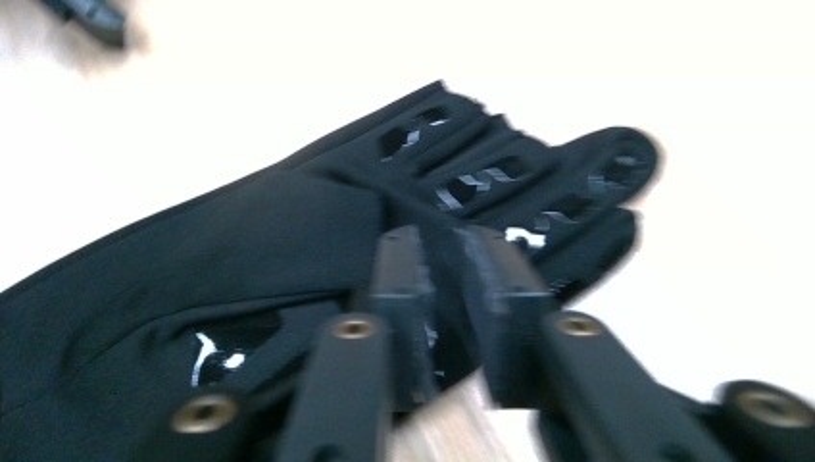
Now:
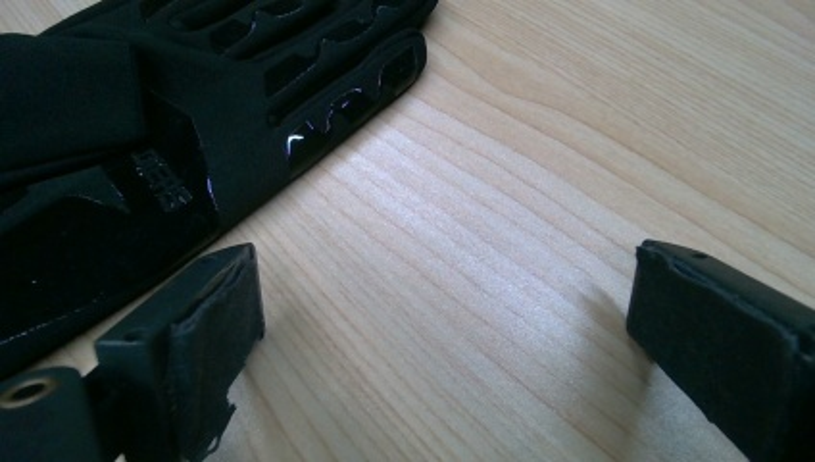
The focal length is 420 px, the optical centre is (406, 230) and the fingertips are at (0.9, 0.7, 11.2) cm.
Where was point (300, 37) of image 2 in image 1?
[518, 202]
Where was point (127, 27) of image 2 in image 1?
[367, 169]
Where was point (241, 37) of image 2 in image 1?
[467, 194]
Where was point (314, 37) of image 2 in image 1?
[535, 206]
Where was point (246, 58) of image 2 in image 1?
[470, 218]
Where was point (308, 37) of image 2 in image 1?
[527, 204]
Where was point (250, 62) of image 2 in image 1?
[474, 224]
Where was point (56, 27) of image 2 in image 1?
[295, 158]
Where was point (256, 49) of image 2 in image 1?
[479, 210]
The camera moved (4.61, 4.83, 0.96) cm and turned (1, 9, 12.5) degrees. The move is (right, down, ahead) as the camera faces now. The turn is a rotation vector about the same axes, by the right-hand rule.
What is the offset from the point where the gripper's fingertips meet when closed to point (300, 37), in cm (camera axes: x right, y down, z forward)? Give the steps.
Match in image 1: (518, 202)
Lens distortion: small
With the camera's turn undone = (518, 202) rotated by (-1, -9, -12.5) degrees = (442, 194)
Shift in y = 194 - 37 = 157 px
Pixels from centre = 194 - 230 = -36 px
Depth = (focal length · move down - pixels from centre · move ahead) / shift = (420 · 4.83 - (-36) · 0.96) / 157 = (2028.6 - (-34.56)) / 157 = 2063.16 / 157 = 13.1 cm
Right of the camera = (x - centre x) · depth / focal length = (300 - 406) · 13.1 / 420 = -3.3 cm
Down from the camera = (y - centre y) · depth / focal length = (37 - 230) · 13.1 / 420 = -6.0 cm
Offset = (right, down, depth) - fingertips = (-3.3, -6.0, 13.1) - (0.9, 0.7, 11.2) = (-4.2, -6.7, 1.9) cm
Between the fingers? no
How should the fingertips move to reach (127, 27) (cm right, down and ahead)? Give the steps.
Match in image 1: (367, 169)
Lens distortion: small
With the camera's turn undone = (367, 169) rotated by (-1, -9, -12.5) degrees = (288, 192)
Shift in y = 192 - 27 = 165 px
Pixels from centre = 192 - 230 = -38 px
Depth = (focal length · move down - pixels from centre · move ahead) / shift = (420 · 4.83 - (-38) · 0.96) / 165 = (2028.6 - (-36.48)) / 165 = 2065.08 / 165 = 12.5 cm
Right of the camera = (x - centre x) · depth / focal length = (127 - 406) · 12.5 / 420 = -8.3 cm
Down from the camera = (y - centre y) · depth / focal length = (27 - 230) · 12.5 / 420 = -6.0 cm
Offset = (right, down, depth) - fingertips = (-8.3, -6.0, 12.5) - (0.9, 0.7, 11.2) = (-9.2, -6.7, 1.3) cm
Between the fingers? no
